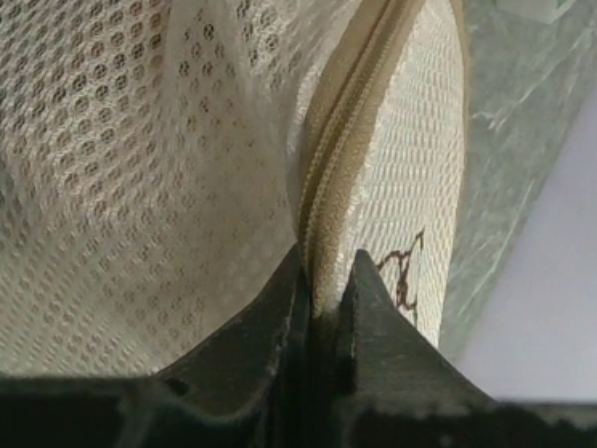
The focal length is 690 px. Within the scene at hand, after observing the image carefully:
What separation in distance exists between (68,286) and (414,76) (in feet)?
0.331

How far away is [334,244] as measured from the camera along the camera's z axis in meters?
0.123

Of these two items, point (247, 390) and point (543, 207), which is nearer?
point (247, 390)

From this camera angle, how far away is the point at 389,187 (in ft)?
0.542

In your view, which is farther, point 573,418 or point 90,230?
point 90,230

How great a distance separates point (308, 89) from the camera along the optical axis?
0.130 m

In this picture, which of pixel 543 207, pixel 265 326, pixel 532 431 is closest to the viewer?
pixel 532 431

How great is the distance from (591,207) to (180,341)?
0.641m

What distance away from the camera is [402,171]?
17.2 cm

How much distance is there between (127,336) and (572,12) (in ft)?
1.687

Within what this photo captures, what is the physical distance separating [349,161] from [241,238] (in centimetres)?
3.8

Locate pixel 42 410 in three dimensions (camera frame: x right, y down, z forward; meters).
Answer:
(-0.012, 0.009, 0.035)

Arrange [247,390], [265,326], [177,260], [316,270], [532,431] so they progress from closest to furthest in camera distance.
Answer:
[532,431]
[247,390]
[265,326]
[316,270]
[177,260]

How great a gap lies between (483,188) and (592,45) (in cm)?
20.5

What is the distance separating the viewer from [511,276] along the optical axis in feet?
2.422

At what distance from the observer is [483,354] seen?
2.464ft

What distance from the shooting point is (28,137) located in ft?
0.559

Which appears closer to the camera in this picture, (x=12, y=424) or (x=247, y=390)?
(x=12, y=424)

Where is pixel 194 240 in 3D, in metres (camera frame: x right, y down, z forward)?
(-0.023, 0.003, 0.162)

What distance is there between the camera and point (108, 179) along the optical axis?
0.167 metres

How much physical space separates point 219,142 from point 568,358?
64.5 centimetres

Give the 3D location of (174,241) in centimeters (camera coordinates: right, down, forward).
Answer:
(-2.8, 0.4, 16.5)

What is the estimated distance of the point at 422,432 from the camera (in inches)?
1.30
